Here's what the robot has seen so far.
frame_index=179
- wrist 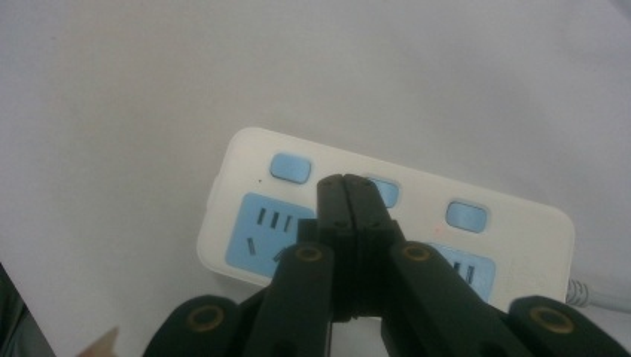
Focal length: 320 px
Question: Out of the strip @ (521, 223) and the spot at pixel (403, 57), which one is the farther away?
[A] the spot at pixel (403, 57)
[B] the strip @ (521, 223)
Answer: [A] the spot at pixel (403, 57)

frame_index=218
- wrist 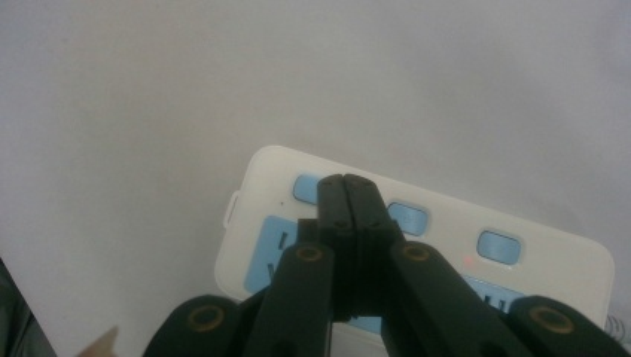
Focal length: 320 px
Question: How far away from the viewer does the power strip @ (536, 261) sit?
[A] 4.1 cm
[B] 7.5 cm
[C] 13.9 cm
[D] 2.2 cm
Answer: [C] 13.9 cm

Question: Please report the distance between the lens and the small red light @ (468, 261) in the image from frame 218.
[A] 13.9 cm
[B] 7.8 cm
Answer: [A] 13.9 cm

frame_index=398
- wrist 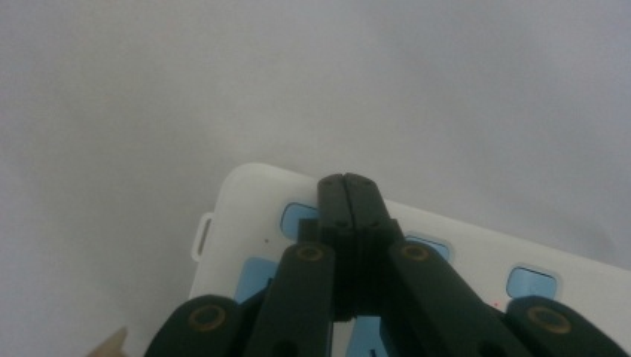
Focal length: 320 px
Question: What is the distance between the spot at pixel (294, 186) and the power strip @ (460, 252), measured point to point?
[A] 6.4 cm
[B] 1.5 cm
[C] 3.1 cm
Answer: [A] 6.4 cm

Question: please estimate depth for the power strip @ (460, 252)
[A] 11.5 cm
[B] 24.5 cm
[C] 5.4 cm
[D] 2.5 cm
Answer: [A] 11.5 cm

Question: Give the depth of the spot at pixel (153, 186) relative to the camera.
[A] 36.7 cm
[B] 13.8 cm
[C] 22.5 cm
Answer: [B] 13.8 cm

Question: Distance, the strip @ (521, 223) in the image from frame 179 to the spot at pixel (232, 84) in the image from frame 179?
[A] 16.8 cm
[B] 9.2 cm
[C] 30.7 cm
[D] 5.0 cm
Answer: [A] 16.8 cm

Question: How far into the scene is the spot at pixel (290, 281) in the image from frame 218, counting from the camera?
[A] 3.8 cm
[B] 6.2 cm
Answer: [B] 6.2 cm

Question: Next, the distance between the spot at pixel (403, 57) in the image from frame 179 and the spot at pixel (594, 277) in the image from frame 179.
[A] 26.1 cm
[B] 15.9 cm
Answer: [B] 15.9 cm

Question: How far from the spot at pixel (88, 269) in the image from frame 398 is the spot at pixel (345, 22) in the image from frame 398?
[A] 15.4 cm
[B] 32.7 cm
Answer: [A] 15.4 cm

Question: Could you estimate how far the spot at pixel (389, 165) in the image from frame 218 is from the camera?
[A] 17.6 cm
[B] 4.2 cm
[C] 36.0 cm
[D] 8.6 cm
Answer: [A] 17.6 cm

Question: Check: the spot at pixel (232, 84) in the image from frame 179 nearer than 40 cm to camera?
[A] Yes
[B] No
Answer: [A] Yes

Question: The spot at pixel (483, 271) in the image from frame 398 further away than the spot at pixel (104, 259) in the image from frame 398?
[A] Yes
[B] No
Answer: [B] No

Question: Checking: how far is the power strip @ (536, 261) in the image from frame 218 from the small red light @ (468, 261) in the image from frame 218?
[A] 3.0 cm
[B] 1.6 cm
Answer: [A] 3.0 cm

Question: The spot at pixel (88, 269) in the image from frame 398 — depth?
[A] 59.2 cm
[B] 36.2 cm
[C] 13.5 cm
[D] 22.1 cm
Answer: [C] 13.5 cm

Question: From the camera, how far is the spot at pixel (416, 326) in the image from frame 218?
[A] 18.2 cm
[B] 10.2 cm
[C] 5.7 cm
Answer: [C] 5.7 cm

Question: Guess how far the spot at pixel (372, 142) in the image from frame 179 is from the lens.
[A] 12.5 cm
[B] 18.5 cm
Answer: [B] 18.5 cm

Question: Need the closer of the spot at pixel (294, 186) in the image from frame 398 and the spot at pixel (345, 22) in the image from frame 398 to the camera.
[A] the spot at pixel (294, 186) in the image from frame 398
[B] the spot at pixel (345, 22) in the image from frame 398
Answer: [A] the spot at pixel (294, 186) in the image from frame 398

